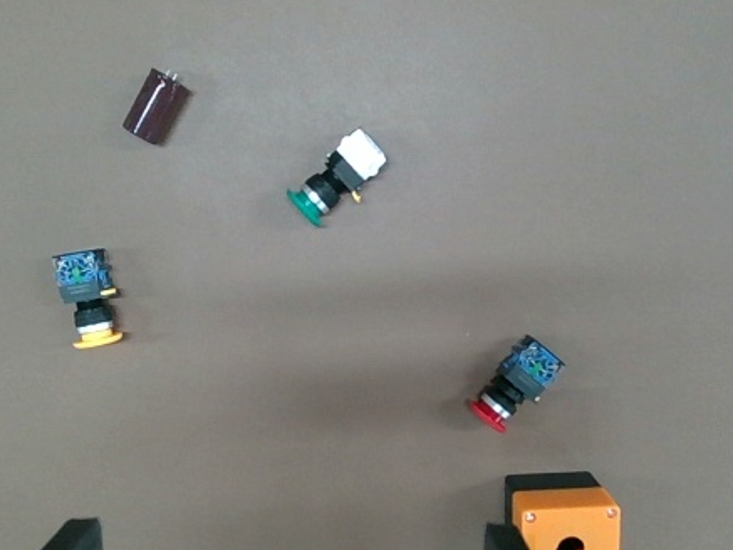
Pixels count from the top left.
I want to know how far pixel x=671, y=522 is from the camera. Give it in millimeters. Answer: 573 millimeters
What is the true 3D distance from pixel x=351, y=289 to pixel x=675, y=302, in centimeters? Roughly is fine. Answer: 27 centimeters
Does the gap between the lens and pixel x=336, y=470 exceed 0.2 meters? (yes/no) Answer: yes
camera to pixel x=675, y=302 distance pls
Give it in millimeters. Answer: 545 millimeters
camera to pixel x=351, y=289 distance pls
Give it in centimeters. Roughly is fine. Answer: 54 centimeters
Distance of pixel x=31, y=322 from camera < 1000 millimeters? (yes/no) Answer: yes
